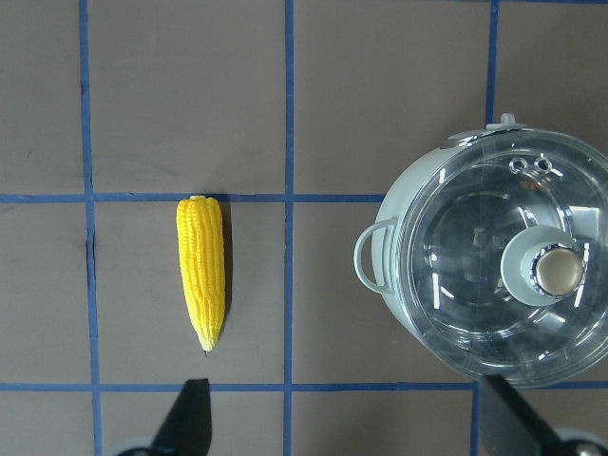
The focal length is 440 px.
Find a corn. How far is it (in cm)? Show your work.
Pixel: (199, 214)
Edge pixels: (197, 196), (207, 351)
Apparent size = √((207 − 197)² + (351 − 196)²) = 155 px
Physical size ≈ 18.5 cm
Distance from the camera = focal length × physical size / apparent size = 440 × 18.5 / 155 = 52.5 cm
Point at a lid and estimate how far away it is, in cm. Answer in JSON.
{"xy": [520, 260], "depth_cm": 36.9}
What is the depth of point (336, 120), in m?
0.526
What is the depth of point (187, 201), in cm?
49.5
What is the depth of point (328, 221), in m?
0.537
